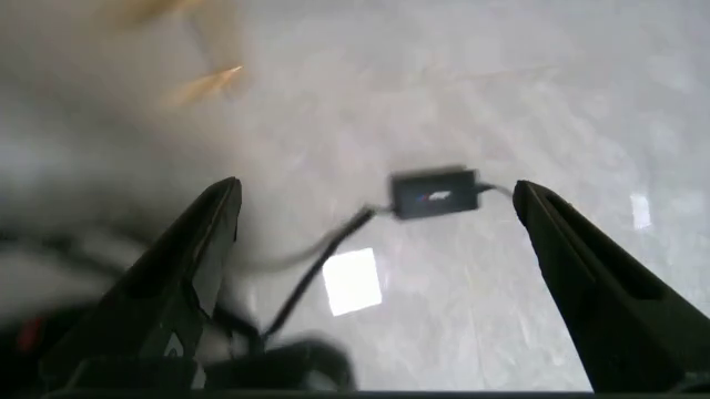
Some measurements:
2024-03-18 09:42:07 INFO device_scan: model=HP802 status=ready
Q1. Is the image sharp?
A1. No, it is blurry, especially on the left side.

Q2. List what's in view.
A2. Black box, cables, white square, gripper fingers, pale surface

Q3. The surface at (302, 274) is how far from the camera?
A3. Its depth is about 32.7 inches.

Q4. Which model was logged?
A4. HP802

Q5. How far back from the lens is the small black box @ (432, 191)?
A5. Depth: 33.6 inches.

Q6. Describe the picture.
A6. Two dark gripper fingers frame a blurry view of a pale grey surface with a small black box attached to cables and a bright white square nearby.

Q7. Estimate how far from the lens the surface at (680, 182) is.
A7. I'd estimate 39.5 inches.

